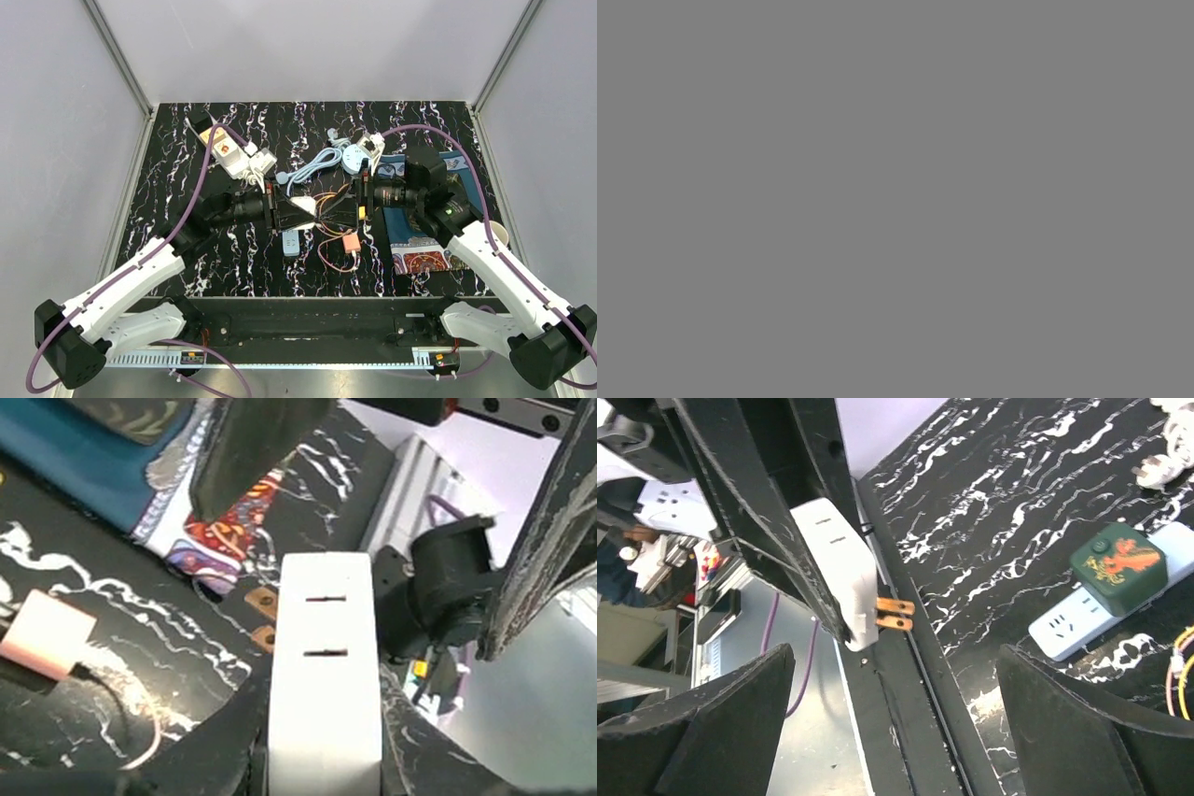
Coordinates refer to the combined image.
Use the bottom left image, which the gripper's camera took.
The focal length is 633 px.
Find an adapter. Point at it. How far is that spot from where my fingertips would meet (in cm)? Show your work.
Where the fingertips would meet: pixel (330, 676), depth ≈ 14.9 cm
Adapter: pixel (324, 622), depth ≈ 10.9 cm
Forward = object depth − fingertip depth = 10.9 − 14.9 = -4.0 cm
Right of the fingertips ≈ -0.1 cm
Down from the fingertips ≈ -1.5 cm
Straight-line distance = √(forward² + right² + down²) = √((-4.0)² + (-0.1)² + (-1.5)²) = 4.3 cm
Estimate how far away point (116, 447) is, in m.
0.497
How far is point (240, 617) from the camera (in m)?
0.509
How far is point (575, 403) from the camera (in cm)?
19.5
